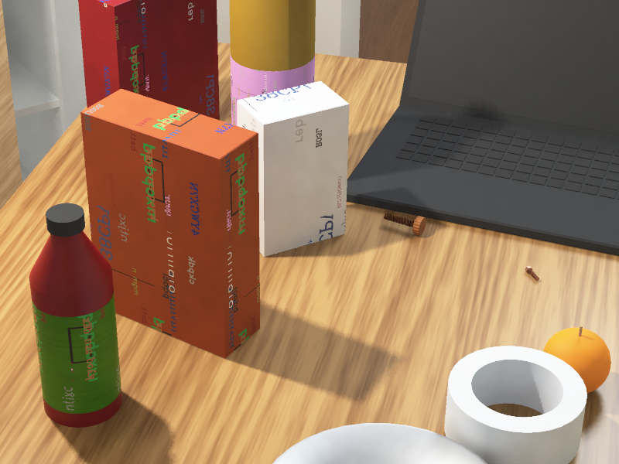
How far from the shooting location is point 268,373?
4.046 feet

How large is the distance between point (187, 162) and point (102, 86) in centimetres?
37.8

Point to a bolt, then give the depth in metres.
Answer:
(415, 224), 1.422 metres

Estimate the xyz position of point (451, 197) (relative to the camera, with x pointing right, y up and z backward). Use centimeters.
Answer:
(15.1, 3.7, -147.4)

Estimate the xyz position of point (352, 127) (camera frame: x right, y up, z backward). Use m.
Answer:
(0.051, 0.124, -1.632)

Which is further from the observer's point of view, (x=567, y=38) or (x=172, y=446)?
(x=567, y=38)

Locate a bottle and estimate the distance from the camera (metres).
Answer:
(75, 324), 1.111 metres

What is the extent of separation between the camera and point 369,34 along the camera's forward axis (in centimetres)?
332.9

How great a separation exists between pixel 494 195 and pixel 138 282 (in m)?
0.421

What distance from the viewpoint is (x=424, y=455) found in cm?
112.5

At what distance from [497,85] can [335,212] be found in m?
0.325

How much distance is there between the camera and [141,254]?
4.096 ft

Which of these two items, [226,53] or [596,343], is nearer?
[596,343]

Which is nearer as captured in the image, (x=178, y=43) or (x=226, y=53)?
(x=178, y=43)

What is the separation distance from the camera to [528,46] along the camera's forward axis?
1611 millimetres

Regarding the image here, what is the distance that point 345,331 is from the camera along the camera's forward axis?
1.289 meters

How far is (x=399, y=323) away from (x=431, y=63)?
453 millimetres

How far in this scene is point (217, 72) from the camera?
1602mm

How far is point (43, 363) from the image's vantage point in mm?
1146
